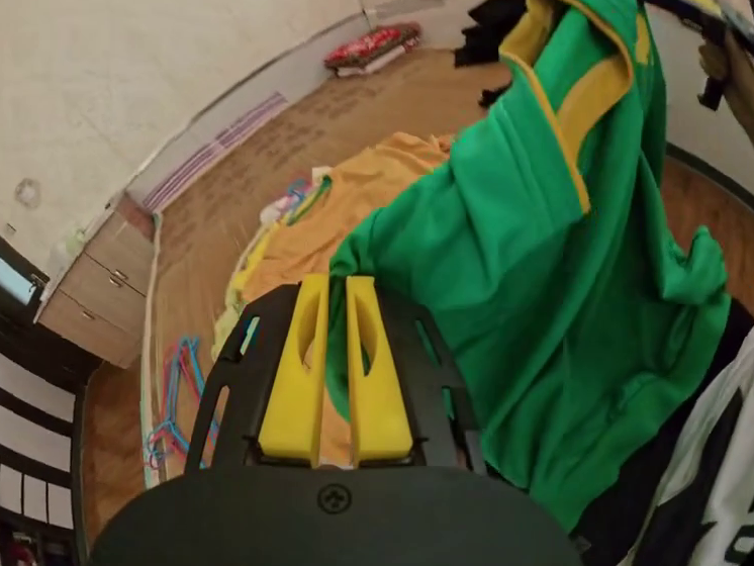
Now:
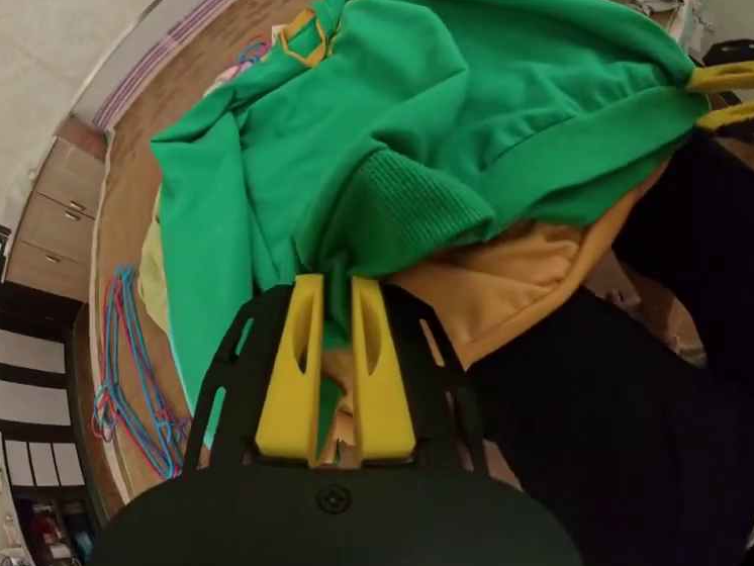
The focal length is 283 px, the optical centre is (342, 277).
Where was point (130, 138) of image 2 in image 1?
[182, 228]
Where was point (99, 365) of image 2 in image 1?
[152, 409]
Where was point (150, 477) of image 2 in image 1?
hidden
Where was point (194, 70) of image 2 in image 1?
[243, 182]
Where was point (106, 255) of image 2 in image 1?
[164, 324]
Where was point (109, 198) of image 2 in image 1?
[164, 277]
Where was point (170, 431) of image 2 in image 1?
hidden
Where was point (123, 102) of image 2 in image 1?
[173, 191]
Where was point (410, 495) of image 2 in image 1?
on the gripper
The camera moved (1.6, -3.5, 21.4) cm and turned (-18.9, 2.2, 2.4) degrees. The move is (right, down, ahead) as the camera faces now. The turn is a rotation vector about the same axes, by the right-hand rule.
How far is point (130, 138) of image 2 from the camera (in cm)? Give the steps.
Same point in image 1: (182, 228)
Lens distortion: too large to triangulate
Estimated depth ≈ 92.9 cm
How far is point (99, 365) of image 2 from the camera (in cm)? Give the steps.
Same point in image 1: (152, 409)
Lens distortion: too large to triangulate
Estimated depth ≈ 49.5 cm
